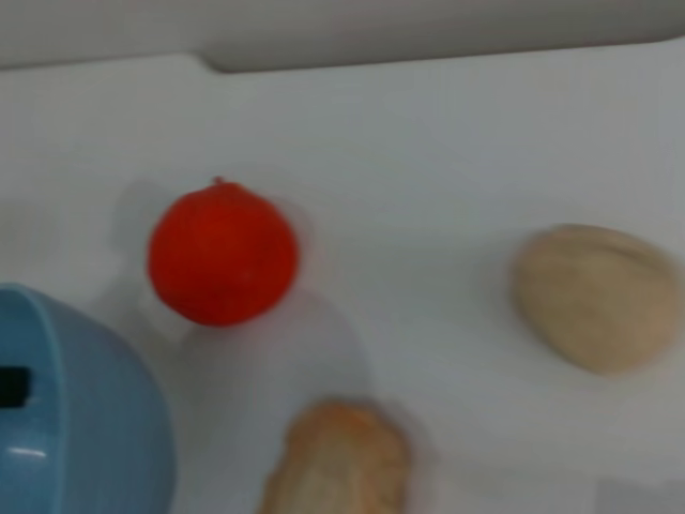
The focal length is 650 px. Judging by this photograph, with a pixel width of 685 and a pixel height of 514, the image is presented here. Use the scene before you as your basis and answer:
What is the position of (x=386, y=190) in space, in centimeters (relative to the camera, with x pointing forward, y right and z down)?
(36.8, 2.1, -3.9)

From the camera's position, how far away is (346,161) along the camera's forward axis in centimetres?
39.3

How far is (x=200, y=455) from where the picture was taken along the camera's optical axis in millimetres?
349

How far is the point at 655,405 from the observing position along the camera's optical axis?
27.4 cm

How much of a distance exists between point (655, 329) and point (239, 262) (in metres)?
0.212

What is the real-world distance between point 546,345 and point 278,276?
151mm

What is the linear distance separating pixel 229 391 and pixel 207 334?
4.3 cm

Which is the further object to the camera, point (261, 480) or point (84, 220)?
point (84, 220)

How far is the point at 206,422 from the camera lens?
1.168 ft

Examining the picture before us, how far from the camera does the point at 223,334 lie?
1.243ft

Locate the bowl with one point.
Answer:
[75,412]

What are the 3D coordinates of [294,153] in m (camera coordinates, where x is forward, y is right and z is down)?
(0.417, -0.035, -0.068)

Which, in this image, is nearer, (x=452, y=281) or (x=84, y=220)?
(x=452, y=281)

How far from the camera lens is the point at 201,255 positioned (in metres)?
0.361

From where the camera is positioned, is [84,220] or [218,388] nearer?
[218,388]

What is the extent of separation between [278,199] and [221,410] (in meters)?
0.133

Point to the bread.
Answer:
(339, 460)

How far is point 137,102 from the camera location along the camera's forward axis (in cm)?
53.7

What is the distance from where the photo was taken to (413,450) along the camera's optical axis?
0.309 meters
